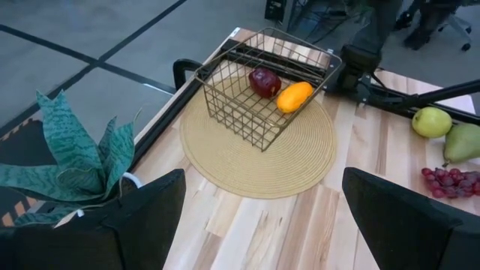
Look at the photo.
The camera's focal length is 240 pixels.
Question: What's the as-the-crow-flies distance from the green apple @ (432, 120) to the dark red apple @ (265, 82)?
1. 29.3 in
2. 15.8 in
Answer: 2.

